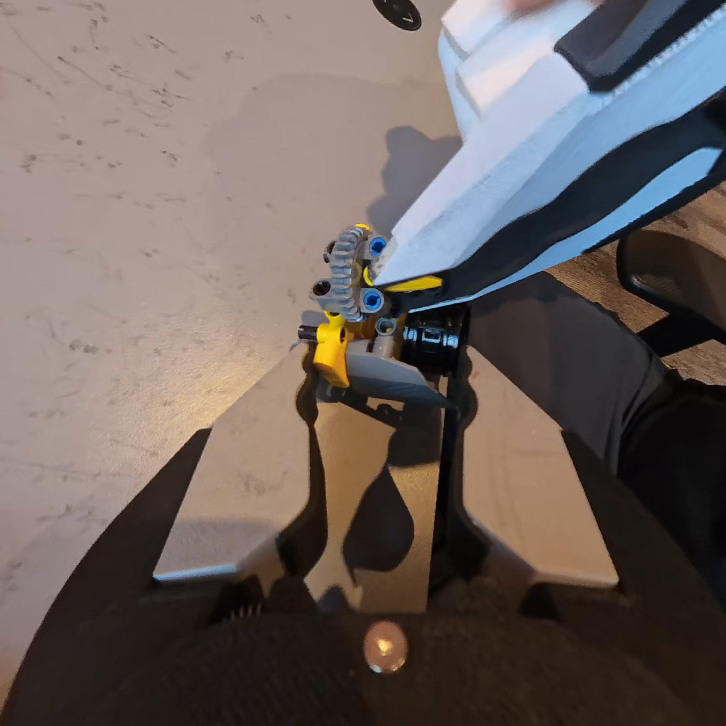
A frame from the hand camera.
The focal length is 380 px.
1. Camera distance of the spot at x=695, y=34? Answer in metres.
0.066 m
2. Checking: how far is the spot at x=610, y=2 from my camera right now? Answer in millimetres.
69 mm
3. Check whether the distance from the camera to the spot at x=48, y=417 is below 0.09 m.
no
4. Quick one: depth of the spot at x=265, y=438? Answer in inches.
3.5 in
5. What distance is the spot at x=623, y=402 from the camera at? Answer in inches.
13.3 in
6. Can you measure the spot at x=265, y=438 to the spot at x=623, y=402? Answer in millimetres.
367 mm
